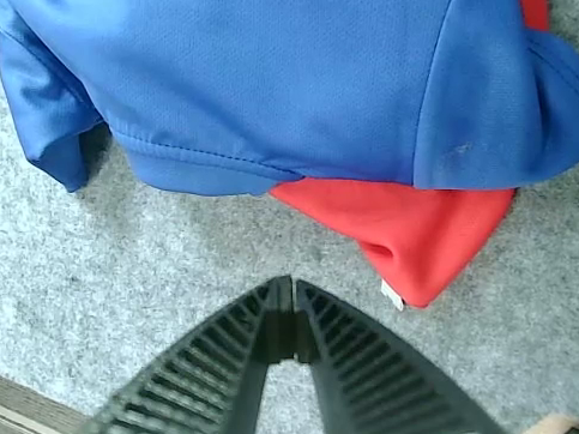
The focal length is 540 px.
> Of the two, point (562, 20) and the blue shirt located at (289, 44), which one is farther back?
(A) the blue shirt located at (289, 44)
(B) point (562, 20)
(B) point (562, 20)
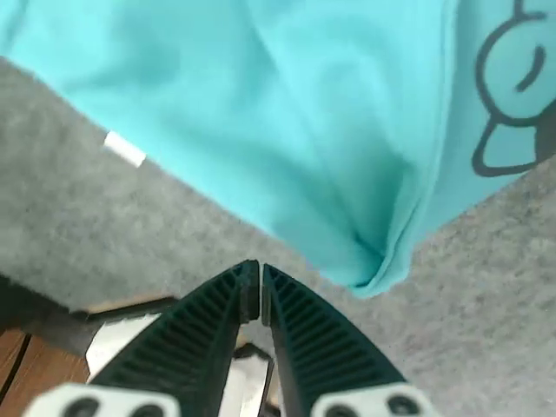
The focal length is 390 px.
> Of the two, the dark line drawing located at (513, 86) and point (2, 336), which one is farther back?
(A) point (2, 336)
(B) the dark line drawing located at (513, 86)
(A) point (2, 336)
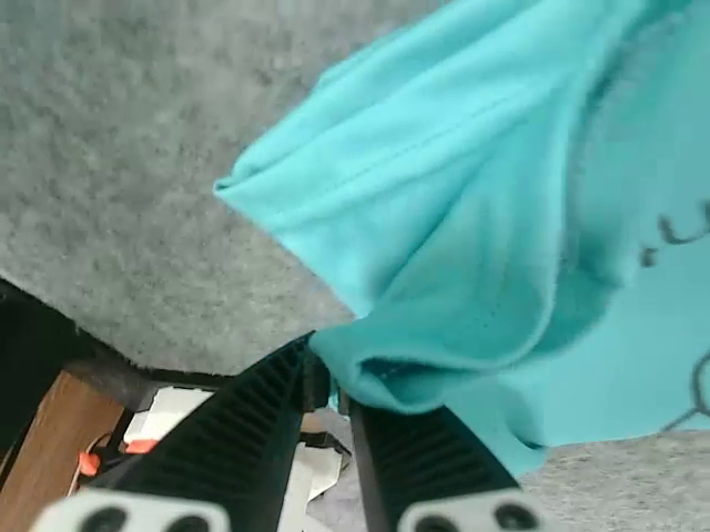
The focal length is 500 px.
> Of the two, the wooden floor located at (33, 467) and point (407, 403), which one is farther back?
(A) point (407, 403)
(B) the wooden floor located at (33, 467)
(B) the wooden floor located at (33, 467)
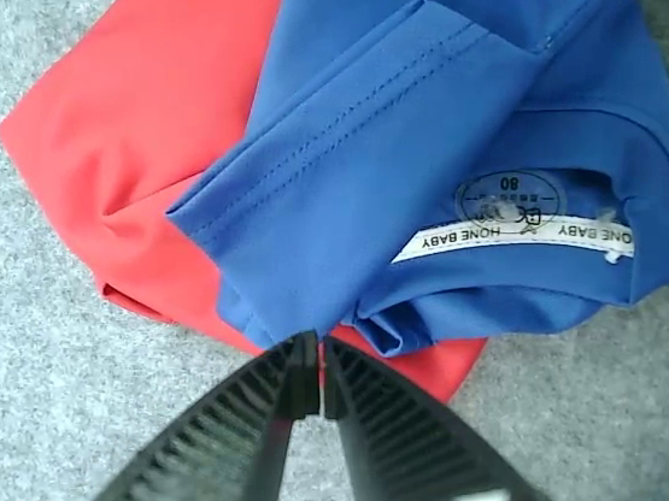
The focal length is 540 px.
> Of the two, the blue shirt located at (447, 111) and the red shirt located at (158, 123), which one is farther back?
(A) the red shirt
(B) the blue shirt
(A) the red shirt
